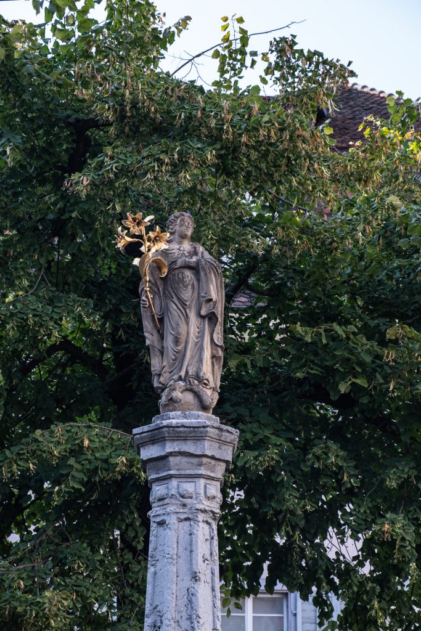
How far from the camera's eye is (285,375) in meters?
22.8

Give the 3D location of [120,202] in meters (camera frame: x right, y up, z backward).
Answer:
(-0.92, 1.16, -21.34)

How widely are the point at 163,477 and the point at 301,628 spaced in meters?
15.5

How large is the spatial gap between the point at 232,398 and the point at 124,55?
3840 millimetres

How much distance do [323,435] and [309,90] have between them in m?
3.81

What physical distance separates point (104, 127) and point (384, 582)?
5.77m

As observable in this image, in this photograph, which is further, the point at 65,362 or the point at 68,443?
the point at 65,362

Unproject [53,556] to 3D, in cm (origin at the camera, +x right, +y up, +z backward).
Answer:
(-153, -235, -2036)

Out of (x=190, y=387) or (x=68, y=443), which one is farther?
(x=68, y=443)

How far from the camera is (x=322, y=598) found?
22.3 meters

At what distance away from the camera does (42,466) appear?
70.3 ft

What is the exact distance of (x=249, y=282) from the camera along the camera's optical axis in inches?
1016

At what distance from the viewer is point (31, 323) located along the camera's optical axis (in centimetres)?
2075

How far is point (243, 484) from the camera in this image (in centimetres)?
2177

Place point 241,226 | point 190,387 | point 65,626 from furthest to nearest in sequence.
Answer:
point 241,226
point 65,626
point 190,387

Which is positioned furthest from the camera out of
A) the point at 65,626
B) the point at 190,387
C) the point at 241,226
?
the point at 241,226

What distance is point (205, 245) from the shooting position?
69.2 feet

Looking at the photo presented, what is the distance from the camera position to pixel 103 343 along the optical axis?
23.2m

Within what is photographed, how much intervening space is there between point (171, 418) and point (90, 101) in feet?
23.8

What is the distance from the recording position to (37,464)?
20.8 m

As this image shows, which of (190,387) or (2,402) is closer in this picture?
(190,387)

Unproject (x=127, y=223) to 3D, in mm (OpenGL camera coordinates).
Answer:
(-615, 686, -15539)

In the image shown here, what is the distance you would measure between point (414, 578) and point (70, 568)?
3.47 metres
